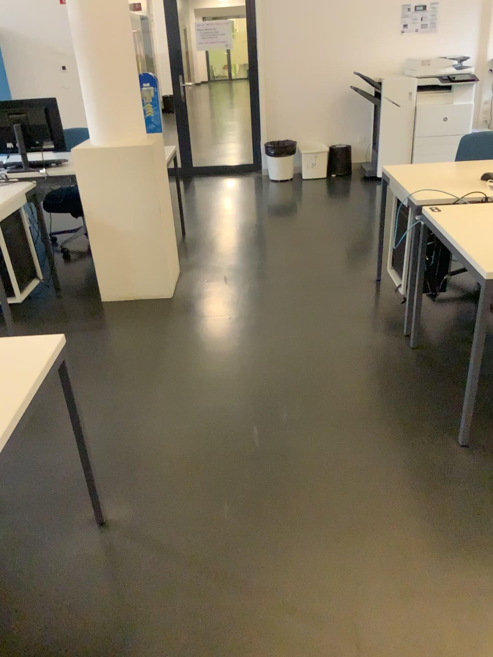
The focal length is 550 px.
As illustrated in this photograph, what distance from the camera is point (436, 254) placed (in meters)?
2.77

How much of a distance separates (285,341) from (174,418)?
83cm

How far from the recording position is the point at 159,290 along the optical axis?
11.7ft

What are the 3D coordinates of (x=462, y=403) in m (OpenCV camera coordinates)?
(0.86, 0.32, 2.18)

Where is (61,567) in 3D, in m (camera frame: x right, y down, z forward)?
(-0.58, 0.78, 1.74)

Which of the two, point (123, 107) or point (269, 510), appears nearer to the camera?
point (269, 510)

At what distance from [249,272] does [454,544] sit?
248 cm

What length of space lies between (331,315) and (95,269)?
1.53m

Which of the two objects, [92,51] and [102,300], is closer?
[92,51]

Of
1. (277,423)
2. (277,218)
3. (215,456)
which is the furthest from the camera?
(277,218)

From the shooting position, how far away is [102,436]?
7.57 ft

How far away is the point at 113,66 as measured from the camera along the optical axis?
307cm

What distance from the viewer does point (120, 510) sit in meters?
1.94

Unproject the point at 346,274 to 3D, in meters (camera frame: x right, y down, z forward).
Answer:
(0.69, -0.32, 3.76)

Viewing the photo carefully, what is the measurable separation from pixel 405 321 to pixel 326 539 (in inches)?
56.1

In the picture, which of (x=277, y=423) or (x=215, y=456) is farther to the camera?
(x=277, y=423)

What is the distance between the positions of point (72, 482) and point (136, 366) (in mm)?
841

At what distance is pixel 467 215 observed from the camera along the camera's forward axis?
2379 millimetres

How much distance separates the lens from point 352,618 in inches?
60.2

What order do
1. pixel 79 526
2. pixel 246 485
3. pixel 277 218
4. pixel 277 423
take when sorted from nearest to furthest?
pixel 79 526 < pixel 246 485 < pixel 277 423 < pixel 277 218

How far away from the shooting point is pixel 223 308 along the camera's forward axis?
134 inches

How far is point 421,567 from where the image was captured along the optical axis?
5.44ft

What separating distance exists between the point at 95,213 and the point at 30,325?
2.57 feet
